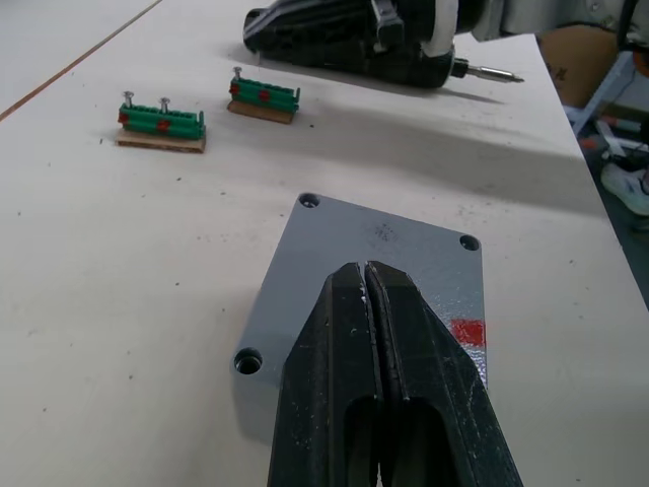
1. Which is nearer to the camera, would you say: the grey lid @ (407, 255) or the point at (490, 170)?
the grey lid @ (407, 255)
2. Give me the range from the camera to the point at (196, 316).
about 6.8 inches
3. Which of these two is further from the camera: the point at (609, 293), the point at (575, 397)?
the point at (609, 293)
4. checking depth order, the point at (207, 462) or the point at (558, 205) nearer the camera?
the point at (207, 462)
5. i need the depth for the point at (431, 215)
about 9.5 inches
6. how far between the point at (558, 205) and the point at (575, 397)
about 5.4 inches
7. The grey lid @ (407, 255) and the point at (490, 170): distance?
about 6.9 inches
